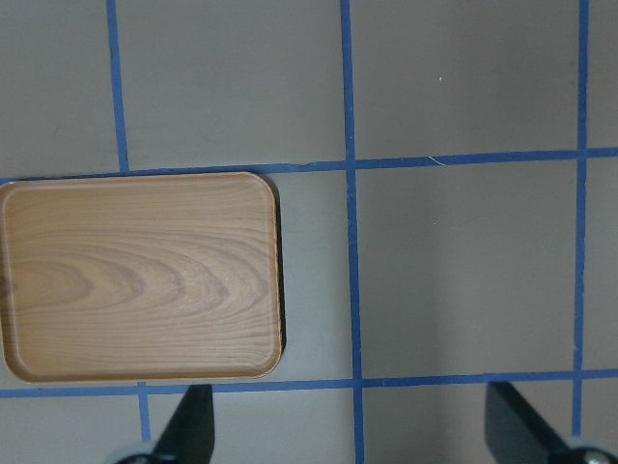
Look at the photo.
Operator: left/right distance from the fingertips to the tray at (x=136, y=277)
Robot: left by 20.7 cm
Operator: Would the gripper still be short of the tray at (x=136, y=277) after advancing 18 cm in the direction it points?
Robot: yep
